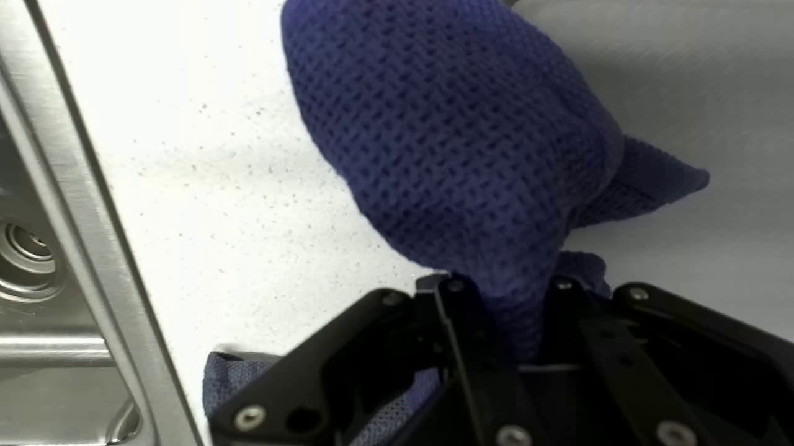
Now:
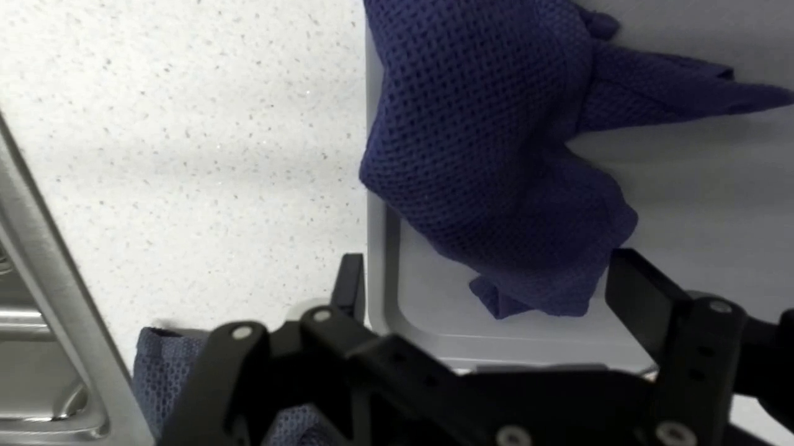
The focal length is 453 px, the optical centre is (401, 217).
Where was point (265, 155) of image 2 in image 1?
[340, 188]
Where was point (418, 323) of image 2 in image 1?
hidden
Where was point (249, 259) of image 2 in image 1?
[315, 284]
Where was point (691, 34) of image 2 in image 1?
[733, 80]
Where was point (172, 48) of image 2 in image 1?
[264, 94]
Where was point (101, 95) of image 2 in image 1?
[192, 137]
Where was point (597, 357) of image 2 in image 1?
hidden
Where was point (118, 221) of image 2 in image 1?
[193, 251]
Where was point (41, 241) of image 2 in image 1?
[117, 272]
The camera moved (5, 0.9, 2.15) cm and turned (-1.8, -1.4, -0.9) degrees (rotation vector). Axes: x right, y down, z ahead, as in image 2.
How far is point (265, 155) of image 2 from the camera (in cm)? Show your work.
Same point in image 1: (340, 188)
Lens distortion: small
Corrected for the turn = (340, 188) rotated by (1.8, 1.4, 0.9) degrees = (352, 173)
Parallax in x = 352 - 265 = 87 px
Pixels from centre = 352 - 401 = -49 px
Depth = (focal length * move right - pixels from centre * move ahead) / parallax = (453 * 5 - (-49) * 2.15) / 87 = (2265 - (-105.35)) / 87 = 2370.35 / 87 = 27.2 cm
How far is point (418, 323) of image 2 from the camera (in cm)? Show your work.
Same point in image 1: hidden, so can't triangulate
Depth: about 33.9 cm
